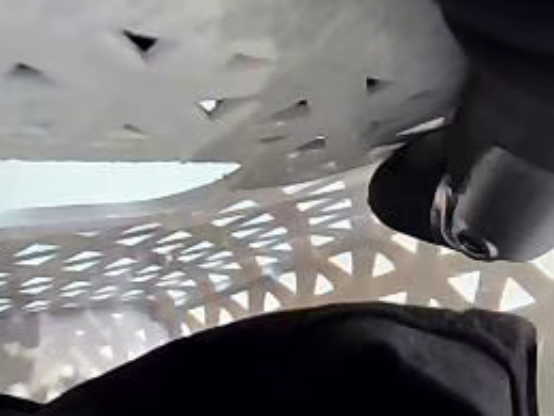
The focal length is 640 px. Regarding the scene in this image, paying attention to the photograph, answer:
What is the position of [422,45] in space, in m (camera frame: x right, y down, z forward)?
(0.018, -0.020, 0.079)

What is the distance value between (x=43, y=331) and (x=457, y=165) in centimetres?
19.0

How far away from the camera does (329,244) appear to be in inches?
7.75

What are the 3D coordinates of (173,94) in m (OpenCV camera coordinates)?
(-0.013, -0.014, 0.079)

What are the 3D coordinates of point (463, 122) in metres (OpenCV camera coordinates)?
(0.024, -0.011, 0.083)

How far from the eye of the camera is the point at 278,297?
8.75 inches

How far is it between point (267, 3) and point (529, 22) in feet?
0.085

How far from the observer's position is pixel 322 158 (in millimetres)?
113

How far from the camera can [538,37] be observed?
0.182 feet

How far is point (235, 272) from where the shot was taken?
22.5 cm

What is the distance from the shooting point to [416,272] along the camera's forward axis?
0.586 feet

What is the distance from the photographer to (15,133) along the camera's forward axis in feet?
0.259

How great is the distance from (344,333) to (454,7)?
0.055m

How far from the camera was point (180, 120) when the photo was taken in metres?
0.085

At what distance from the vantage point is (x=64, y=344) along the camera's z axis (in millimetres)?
247

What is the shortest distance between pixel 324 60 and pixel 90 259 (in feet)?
0.416
